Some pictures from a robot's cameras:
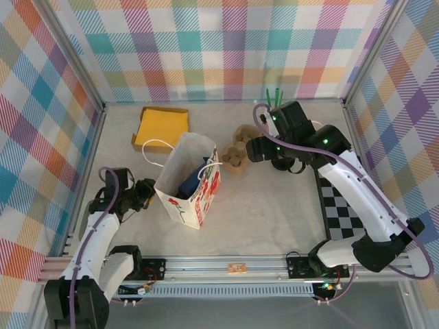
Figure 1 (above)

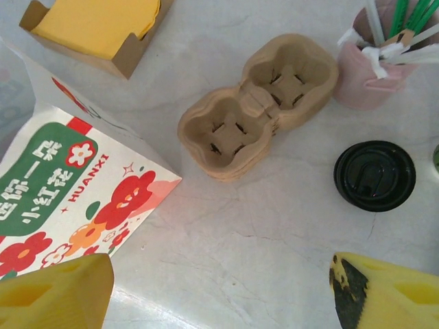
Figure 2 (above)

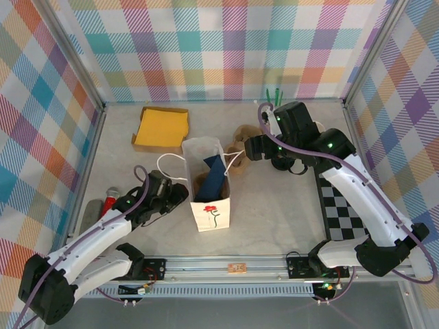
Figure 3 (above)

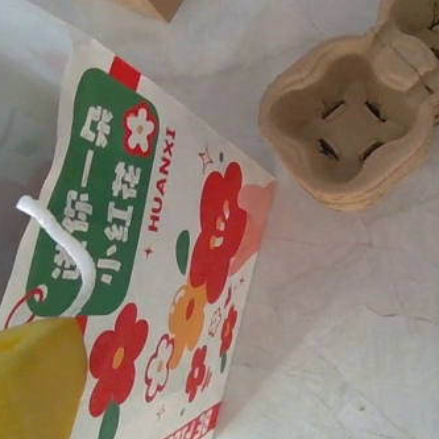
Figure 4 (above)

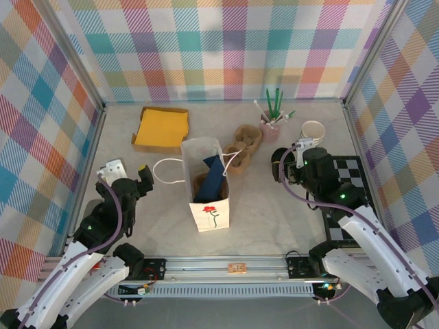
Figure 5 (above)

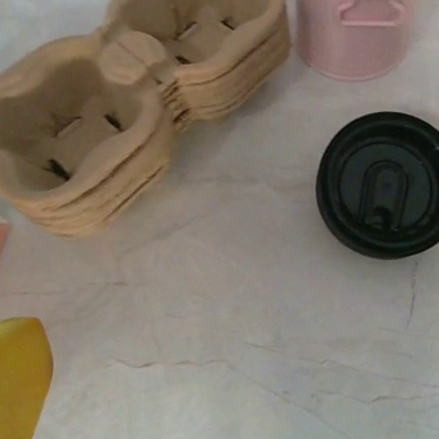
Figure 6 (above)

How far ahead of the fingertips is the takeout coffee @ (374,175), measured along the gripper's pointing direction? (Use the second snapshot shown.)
I'd say 0.242m.

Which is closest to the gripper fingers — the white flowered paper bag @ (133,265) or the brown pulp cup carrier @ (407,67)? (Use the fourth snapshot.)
That would be the white flowered paper bag.

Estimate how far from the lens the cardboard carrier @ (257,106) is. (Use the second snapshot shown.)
Depth: 0.335m.

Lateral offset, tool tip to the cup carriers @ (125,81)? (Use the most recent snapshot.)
About 0.105m to the left, I think.

